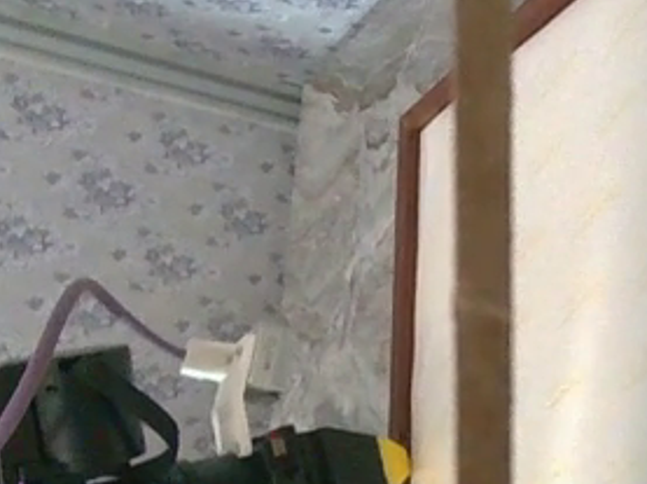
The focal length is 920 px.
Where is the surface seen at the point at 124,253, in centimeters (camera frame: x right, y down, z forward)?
(-18.1, 1.4, 89.7)

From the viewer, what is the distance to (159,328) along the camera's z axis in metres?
0.892

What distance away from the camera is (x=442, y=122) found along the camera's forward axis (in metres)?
0.613

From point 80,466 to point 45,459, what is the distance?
0.67 inches

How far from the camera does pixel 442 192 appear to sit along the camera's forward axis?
23.20 inches

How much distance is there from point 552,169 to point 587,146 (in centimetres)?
3.1

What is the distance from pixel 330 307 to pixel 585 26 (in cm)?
34.8

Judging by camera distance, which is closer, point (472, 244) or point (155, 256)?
point (472, 244)

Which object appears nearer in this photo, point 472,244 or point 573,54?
point 472,244

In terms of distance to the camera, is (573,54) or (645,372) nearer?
(645,372)

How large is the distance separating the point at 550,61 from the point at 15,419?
1.075 feet

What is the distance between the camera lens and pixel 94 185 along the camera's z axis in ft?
2.961

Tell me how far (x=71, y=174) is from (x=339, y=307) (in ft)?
1.021

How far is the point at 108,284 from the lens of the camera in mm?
885

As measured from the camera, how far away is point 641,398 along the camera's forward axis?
1.220ft

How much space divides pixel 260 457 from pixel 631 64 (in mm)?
277

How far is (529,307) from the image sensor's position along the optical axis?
47.0 centimetres

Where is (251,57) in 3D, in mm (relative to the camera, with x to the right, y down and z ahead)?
(-64, -171, 914)

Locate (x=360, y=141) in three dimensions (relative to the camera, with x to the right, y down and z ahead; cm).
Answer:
(3.2, -7.9, 75.3)

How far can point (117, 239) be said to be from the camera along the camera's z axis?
898mm

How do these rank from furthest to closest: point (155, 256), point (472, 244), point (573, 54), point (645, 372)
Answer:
point (155, 256) > point (573, 54) > point (645, 372) > point (472, 244)

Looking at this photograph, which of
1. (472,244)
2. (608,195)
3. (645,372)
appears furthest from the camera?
(608,195)

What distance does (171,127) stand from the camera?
0.939 metres
